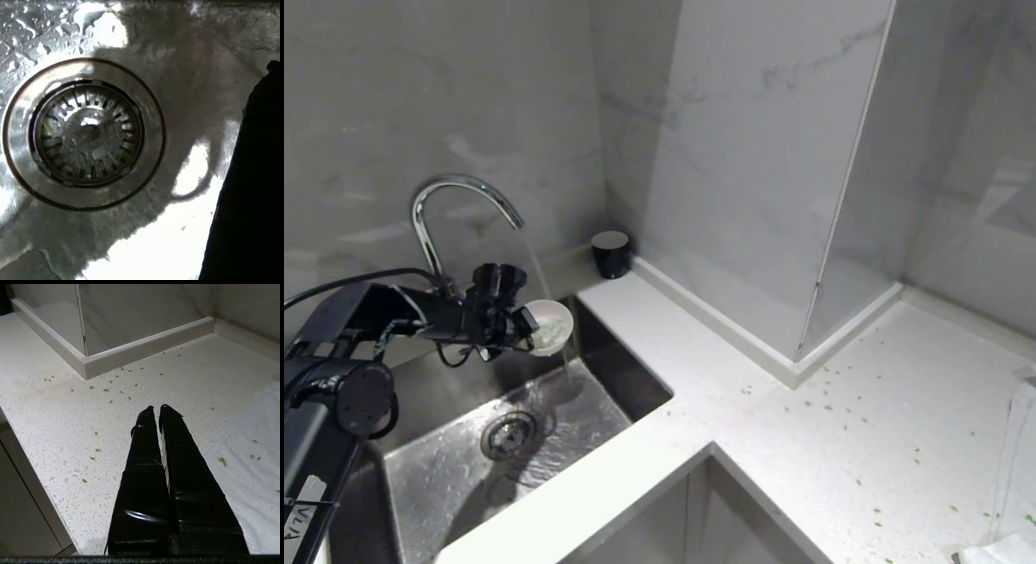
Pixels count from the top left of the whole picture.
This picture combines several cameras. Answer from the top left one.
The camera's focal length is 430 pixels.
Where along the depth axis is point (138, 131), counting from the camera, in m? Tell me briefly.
It's roughly 0.345 metres from the lens.
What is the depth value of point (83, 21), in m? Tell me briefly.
0.331 metres from the camera.
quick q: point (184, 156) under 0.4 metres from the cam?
Yes
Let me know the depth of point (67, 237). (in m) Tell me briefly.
Somewhere near 0.354 metres.
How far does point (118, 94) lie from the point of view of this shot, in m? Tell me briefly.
0.342 metres or so.
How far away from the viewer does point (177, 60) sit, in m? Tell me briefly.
Maybe 0.336 metres.
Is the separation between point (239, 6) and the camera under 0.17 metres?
No
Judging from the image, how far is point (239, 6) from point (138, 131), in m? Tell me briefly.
My estimate is 0.128 metres.
